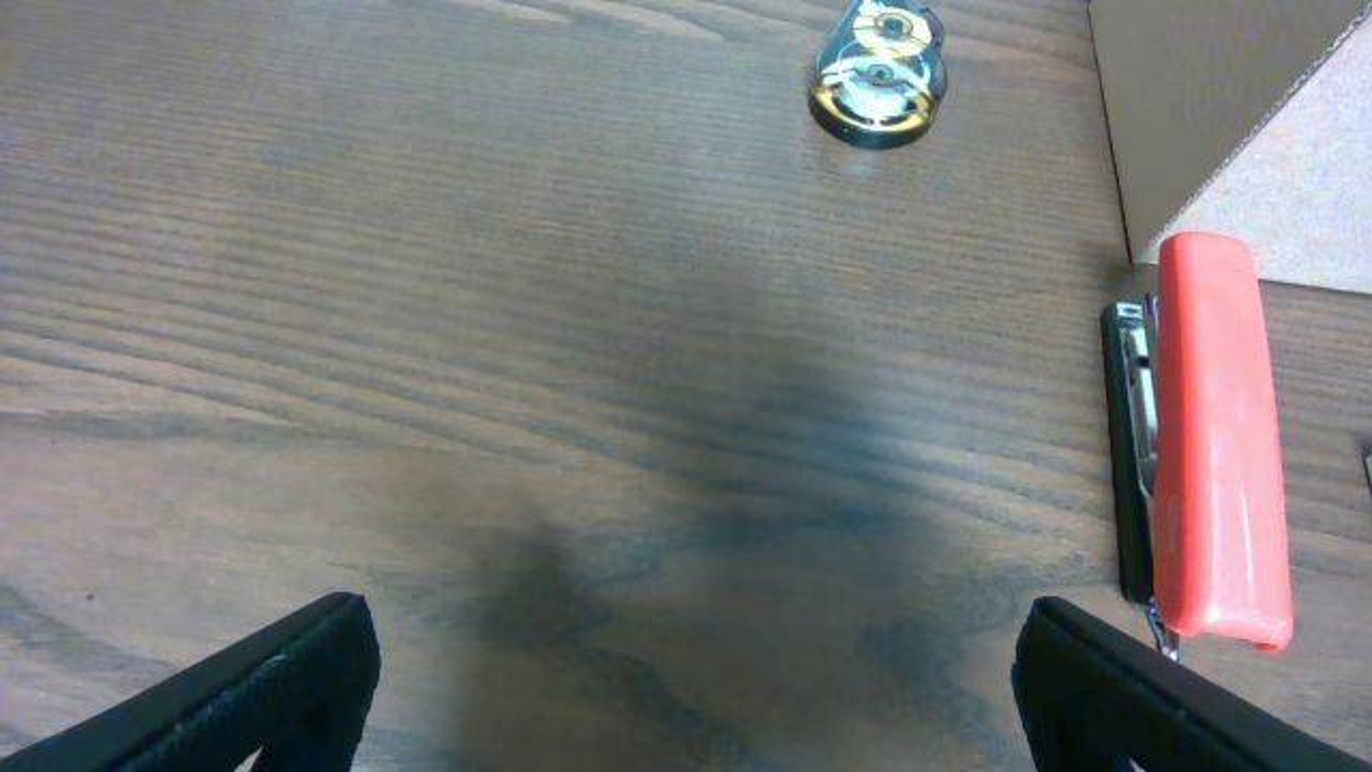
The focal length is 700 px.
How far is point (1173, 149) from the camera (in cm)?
20.6
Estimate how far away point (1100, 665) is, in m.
0.08
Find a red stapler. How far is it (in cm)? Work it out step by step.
Position in the image: (1188, 361)
Edge pixels: (1180, 234), (1210, 634)
Size in the image = sqrt((1210 - 1180)^2 + (634 - 234)^2) = 401 px
Physical size ≈ 9.8 cm
Distance from the camera = focal length * physical size / size in the image = 700 * 9.8 / 401 = 17.1 cm
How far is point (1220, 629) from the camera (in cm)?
14.7
